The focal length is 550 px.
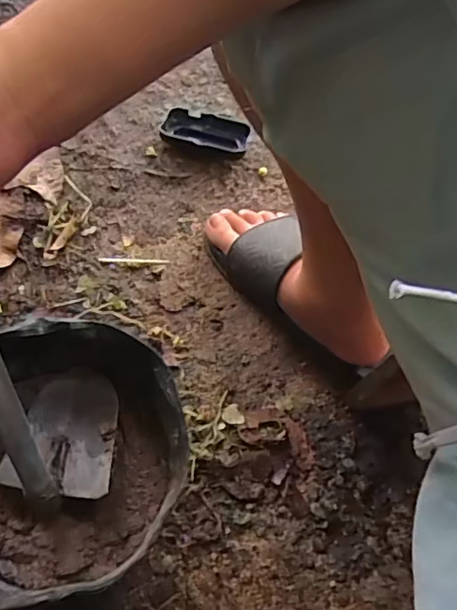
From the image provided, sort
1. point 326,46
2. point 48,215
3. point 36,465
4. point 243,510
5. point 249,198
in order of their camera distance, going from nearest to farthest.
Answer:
point 326,46, point 36,465, point 243,510, point 48,215, point 249,198

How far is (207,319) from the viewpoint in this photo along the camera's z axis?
59.7 centimetres

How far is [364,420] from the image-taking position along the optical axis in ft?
1.886

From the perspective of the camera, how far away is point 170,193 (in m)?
0.670

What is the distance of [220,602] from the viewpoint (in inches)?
18.39

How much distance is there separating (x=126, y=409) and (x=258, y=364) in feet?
0.579

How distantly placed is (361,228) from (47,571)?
333 mm

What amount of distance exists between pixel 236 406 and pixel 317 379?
95 millimetres

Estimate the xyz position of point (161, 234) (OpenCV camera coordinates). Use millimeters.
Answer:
(-80, -81, 636)

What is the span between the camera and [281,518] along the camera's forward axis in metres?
0.511

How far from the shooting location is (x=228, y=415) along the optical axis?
21.47 inches

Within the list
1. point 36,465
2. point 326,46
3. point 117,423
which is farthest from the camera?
point 117,423

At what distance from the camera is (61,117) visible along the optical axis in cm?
25.3

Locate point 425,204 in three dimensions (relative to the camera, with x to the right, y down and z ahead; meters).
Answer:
(0.102, -0.052, 0.311)

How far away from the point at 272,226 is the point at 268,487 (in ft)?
0.886

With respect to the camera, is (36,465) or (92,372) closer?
(36,465)

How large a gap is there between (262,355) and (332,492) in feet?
0.497

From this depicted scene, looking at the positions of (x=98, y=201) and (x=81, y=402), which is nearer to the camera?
(x=81, y=402)

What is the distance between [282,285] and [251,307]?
0.067 meters

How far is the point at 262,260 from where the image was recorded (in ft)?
1.877

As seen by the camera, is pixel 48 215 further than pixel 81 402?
Yes

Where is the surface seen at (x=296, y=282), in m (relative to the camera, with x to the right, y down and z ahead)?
(0.061, -0.020, 0.532)

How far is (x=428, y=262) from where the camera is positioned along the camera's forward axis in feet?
1.043
